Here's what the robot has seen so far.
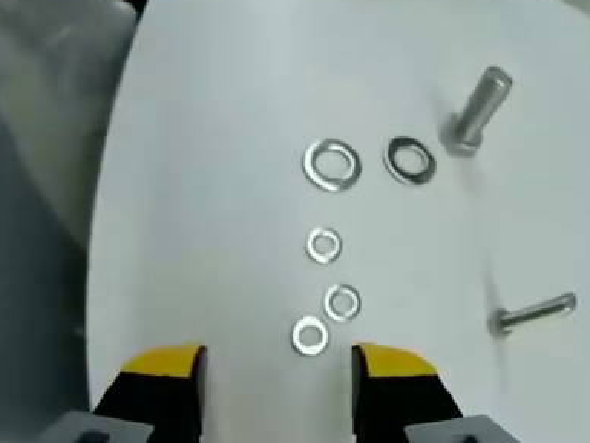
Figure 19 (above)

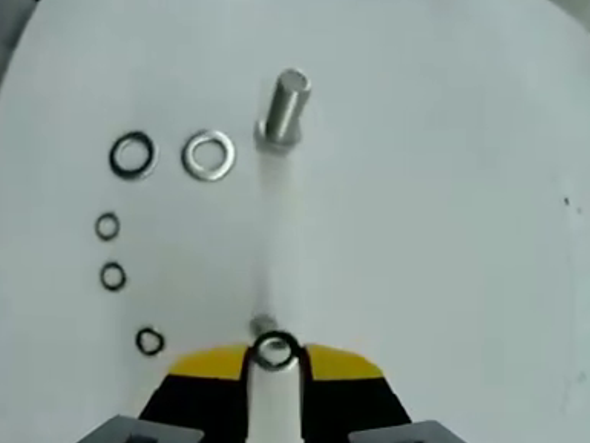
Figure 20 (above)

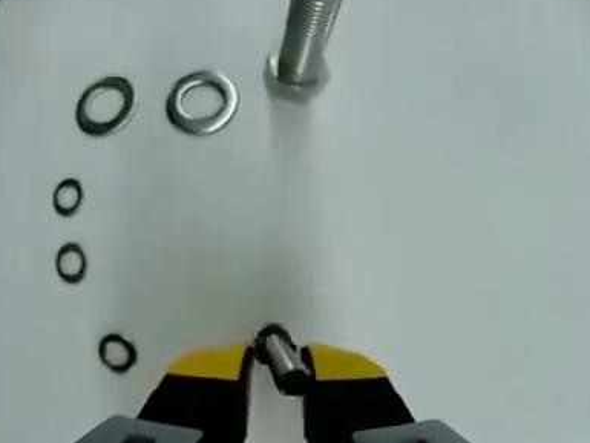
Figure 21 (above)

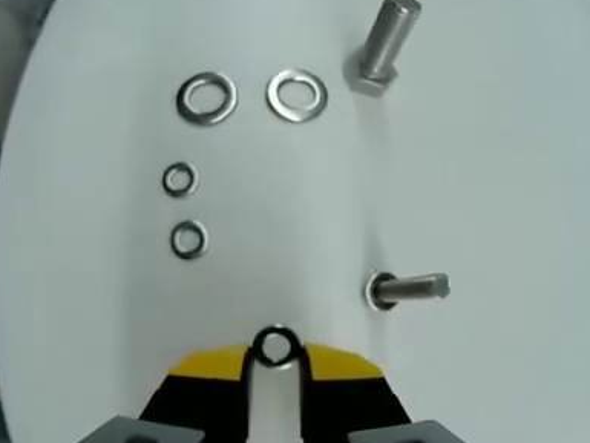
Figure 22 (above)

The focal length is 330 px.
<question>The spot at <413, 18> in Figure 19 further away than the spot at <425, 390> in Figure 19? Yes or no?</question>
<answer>yes</answer>
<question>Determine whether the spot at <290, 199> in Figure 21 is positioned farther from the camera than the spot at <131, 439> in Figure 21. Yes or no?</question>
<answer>yes</answer>
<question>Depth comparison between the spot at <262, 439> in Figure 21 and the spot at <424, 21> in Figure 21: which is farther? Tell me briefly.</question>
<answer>That's the spot at <424, 21> in Figure 21.</answer>
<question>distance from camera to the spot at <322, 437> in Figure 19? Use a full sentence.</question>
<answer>The camera is 13 centimetres from the spot at <322, 437> in Figure 19.</answer>
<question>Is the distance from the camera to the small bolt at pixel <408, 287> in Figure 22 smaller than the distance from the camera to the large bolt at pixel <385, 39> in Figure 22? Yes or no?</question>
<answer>yes</answer>
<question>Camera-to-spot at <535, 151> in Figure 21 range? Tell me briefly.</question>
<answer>Looks like 18 centimetres.</answer>
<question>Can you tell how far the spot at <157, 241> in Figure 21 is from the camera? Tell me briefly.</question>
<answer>About 13 centimetres.</answer>
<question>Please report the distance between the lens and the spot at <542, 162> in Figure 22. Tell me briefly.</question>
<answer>19 centimetres, roughly.</answer>
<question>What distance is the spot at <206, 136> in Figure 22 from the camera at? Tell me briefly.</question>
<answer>Maybe 17 centimetres.</answer>
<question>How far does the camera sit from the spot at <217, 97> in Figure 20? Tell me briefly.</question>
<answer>About 22 centimetres from the camera.</answer>
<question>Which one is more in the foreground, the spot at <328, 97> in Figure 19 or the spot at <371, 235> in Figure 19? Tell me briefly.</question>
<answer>That would be the spot at <371, 235> in Figure 19.</answer>
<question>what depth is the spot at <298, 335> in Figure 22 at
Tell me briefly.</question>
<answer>It's roughly 15 centimetres from the lens.</answer>
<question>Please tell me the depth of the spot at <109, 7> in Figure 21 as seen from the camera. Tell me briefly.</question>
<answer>Maybe 15 centimetres.</answer>
